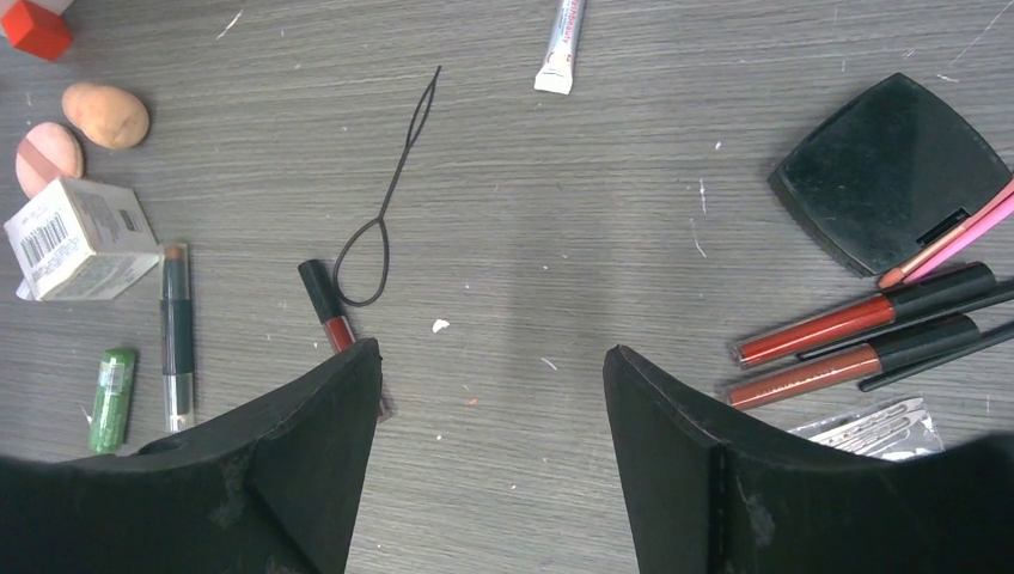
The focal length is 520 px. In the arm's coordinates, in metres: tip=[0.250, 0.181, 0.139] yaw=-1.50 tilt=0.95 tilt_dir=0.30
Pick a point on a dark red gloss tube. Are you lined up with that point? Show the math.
Dark red gloss tube: pixel (948, 287)
Going straight down, the gripper lands at: (567, 336)
Offset right in the image ≈ 0.164 m
Offset up in the image ≈ 0.021 m
Image right, in the arm's axes = (cos(yaw), sin(yaw)) = (cos(-1.50), sin(-1.50)) = (0.071, -0.997)
Image up, in the arm's axes = (-sin(yaw), cos(yaw)) = (0.997, 0.071)
Move = offset right * image right + offset up * image up = 0.164 * (0.071, -0.997) + 0.021 * (0.997, 0.071) = (0.033, -0.162) m
Target = tip + move = (0.250, 0.181) + (0.033, -0.162) = (0.283, 0.019) m
Distance to move = sqrt(0.033^2 + (-0.162)^2) = 0.165 m
Lined up (within 0.02 m)? 0.165 >= 0.02, so no
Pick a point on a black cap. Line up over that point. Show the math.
Black cap: pixel (322, 293)
Going straight down, the gripper lands at: (567, 336)
Offset right in the image ≈ -0.141 m
Offset up in the image ≈ 0.024 m
Image right, in the arm's axes = (cos(yaw), sin(yaw)) = (cos(-1.50), sin(-1.50)) = (0.071, -0.997)
Image up, in the arm's axes = (-sin(yaw), cos(yaw)) = (0.997, 0.071)
Move = offset right * image right + offset up * image up = -0.141 * (0.071, -0.997) + 0.024 * (0.997, 0.071) = (0.014, 0.142) m
Target = tip + move = (0.250, 0.181) + (0.014, 0.142) = (0.264, 0.323) m
Distance to move = sqrt(0.014^2 + 0.142^2) = 0.143 m
Already lined up (within 0.02 m)? 0.143 >= 0.02, so no
